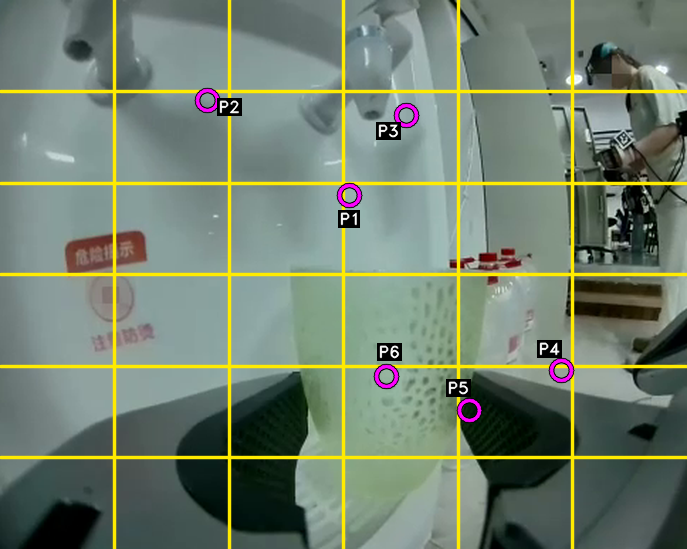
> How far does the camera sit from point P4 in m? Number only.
0.580
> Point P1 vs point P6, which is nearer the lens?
point P6
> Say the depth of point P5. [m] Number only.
0.057
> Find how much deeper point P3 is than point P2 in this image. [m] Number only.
0.056
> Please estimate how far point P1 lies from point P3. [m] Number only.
0.078
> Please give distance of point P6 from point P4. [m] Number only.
1.111
